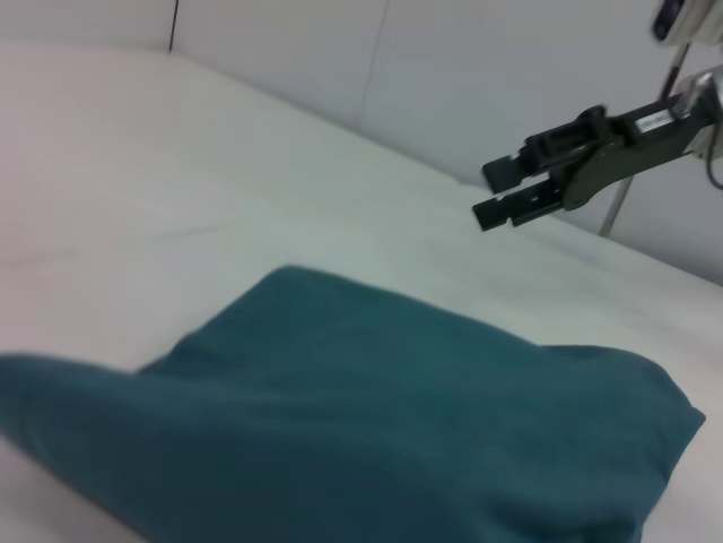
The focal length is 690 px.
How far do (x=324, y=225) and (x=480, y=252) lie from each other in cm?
15.5

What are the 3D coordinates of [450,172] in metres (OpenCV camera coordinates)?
(0.129, -0.141, 0.929)

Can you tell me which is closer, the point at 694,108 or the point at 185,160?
the point at 694,108

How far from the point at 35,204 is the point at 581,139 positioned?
1.248 ft

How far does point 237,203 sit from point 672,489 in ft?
1.33

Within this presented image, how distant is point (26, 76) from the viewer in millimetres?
794

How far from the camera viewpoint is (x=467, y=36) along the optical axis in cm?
88.6

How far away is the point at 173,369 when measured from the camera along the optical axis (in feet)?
1.14

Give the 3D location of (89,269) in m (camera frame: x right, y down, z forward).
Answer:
(-0.166, -0.004, 0.434)

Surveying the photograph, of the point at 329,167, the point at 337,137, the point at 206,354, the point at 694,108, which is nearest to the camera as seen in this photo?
the point at 206,354

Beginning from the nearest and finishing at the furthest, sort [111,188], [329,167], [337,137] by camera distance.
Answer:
1. [111,188]
2. [329,167]
3. [337,137]

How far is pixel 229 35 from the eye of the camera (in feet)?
3.56

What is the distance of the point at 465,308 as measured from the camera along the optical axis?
1.735ft

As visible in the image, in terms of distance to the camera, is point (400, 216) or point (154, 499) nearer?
point (154, 499)

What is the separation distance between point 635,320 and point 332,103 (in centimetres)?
57.8

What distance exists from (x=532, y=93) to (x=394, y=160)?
19.1 centimetres

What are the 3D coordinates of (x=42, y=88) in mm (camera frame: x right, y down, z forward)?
(-345, -208, 770)

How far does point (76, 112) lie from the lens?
72.6 cm

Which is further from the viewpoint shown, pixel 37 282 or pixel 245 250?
pixel 245 250

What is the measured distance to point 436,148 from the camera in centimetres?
93.6

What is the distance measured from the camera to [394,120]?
0.96 meters

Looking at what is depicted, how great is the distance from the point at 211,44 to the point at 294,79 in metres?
0.17

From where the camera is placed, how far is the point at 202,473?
0.24m
